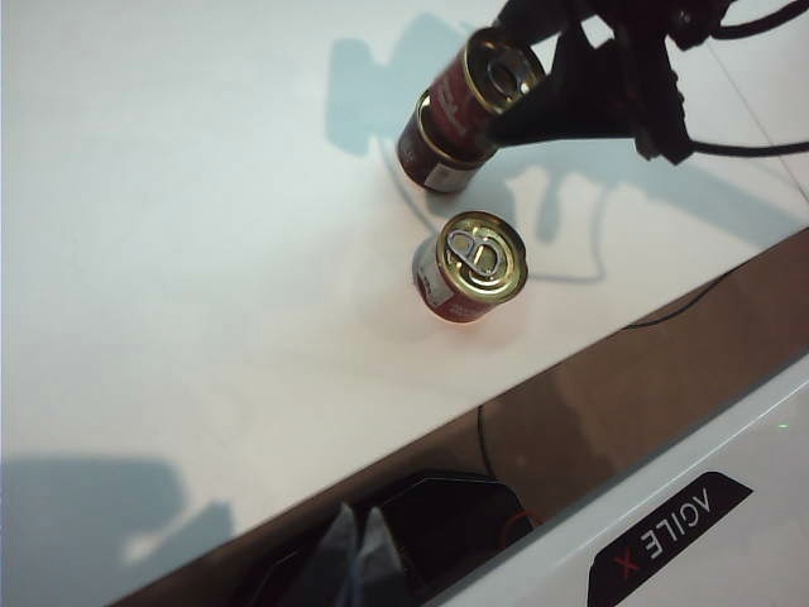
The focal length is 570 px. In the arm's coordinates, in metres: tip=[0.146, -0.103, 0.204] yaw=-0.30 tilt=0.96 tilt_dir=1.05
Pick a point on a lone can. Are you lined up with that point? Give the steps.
Lone can: at (468, 268)
Spot straight below the gripper: (267, 548)
Error right in the picture ~ 0.083 m
Error up in the picture ~ 0.135 m
Picture right, in the arm's axes = (cos(yaw), sin(yaw)) = (cos(-0.30), sin(-0.30)) = (0.955, -0.296)
Picture up, in the arm's axes = (-sin(yaw), cos(yaw)) = (0.296, 0.955)
Move = error right * picture right + error up * picture up = 0.083 * (0.955, -0.296) + 0.135 * (0.296, 0.955) = (0.119, 0.104) m
New position = tip + move = (0.146, -0.103) + (0.119, 0.104) = (0.265, 0.001) m
Length of the move = sqrt(0.119**2 + 0.104**2) = 0.158 m
Lined up (within 0.02 m)? 0.158 >= 0.02, so no
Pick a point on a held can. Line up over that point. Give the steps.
Held can: at (470, 89)
Spot straight below the gripper: (267, 548)
Error right in the picture ~ 0.066 m
Error up in the picture ~ 0.208 m
Picture right, in the arm's axes = (cos(yaw), sin(yaw)) = (cos(-0.30), sin(-0.30)) = (0.955, -0.296)
Picture up, in the arm's axes = (-sin(yaw), cos(yaw)) = (0.296, 0.955)
Move = error right * picture right + error up * picture up = 0.066 * (0.955, -0.296) + 0.208 * (0.296, 0.955) = (0.125, 0.179) m
New position = tip + move = (0.146, -0.103) + (0.125, 0.179) = (0.271, 0.076) m
Length of the move = sqrt(0.125**2 + 0.179**2) = 0.218 m
Lined up before moving (within 0.02 m)? 0.218 >= 0.02, so no
